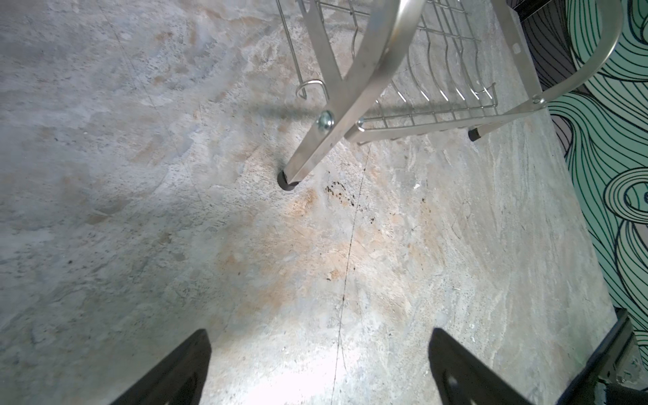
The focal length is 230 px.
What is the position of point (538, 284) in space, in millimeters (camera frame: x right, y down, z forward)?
(332, 108, 345)

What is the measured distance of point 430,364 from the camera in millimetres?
94

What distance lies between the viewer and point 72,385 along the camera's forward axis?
10.8 cm

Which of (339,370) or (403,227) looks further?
(403,227)

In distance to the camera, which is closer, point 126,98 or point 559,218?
point 126,98

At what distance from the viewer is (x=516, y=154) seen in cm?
40.3

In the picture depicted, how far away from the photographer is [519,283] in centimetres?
32.0

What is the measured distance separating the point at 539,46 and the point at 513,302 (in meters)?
0.677

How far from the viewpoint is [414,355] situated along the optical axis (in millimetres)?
208

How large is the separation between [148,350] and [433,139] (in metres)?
0.331

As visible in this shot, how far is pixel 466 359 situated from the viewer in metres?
0.074

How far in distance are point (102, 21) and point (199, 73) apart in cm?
5.6

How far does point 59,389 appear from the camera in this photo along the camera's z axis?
106mm

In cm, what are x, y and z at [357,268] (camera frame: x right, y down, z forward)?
(3.3, 4.9, 19.8)

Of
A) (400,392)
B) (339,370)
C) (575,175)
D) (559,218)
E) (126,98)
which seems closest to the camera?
(126,98)

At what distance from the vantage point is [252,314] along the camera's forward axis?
15.2cm

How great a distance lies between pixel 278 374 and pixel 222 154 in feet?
0.476

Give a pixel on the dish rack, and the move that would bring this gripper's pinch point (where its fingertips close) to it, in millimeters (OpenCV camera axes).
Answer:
(358,80), offset (15, -96, -8)
